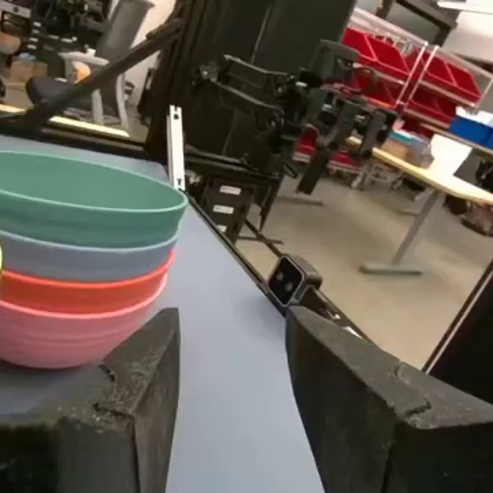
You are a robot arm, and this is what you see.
<question>Would the gripper be moving toward the pink bowl at x=41, y=340 if it shifted to the right? Answer yes or no.</question>
<answer>no</answer>
<question>Quick one: down or up in the image to get the gripper clear of the pink bowl at x=41, y=340?</question>
<answer>up</answer>
